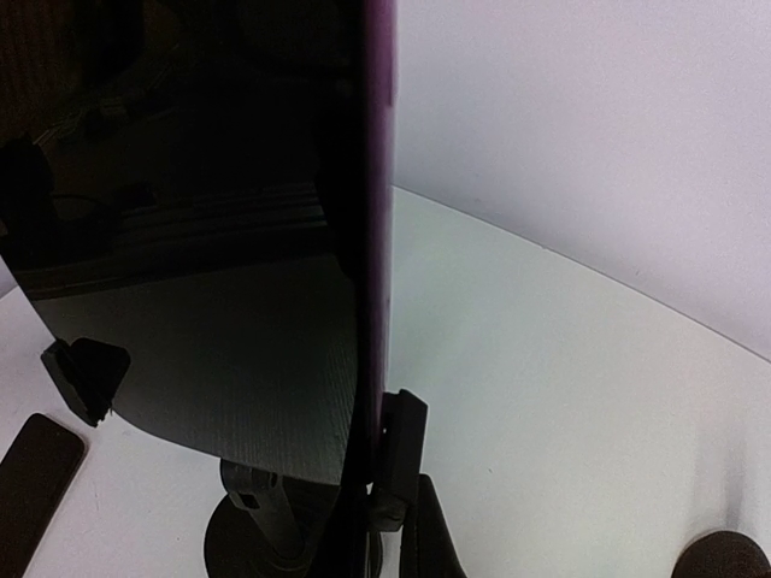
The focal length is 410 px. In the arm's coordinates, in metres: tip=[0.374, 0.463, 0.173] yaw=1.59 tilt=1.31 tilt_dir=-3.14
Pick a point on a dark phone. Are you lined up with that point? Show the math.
Dark phone: at (39, 466)
Spot straight below the gripper: (374, 501)
Gap right in the picture ~ -0.256 m
Gap up in the picture ~ 0.048 m
Picture right, in the arm's axes = (cos(yaw), sin(yaw)) = (cos(1.59), sin(1.59)) = (-0.019, 1.000)
Picture up, in the arm's axes = (-sin(yaw), cos(yaw)) = (-1.000, -0.019)
Move = gap right * picture right + gap up * picture up = -0.256 * (-0.019, 1.000) + 0.048 * (-1.000, -0.019) = (-0.043, -0.257) m
Goal = tip + move = (0.374, 0.463) + (-0.043, -0.257) = (0.331, 0.206) m
Length of the move = sqrt((-0.043)**2 + (-0.257)**2) = 0.261 m
Lined up (within 0.02 m)? 0.261 >= 0.02, so no
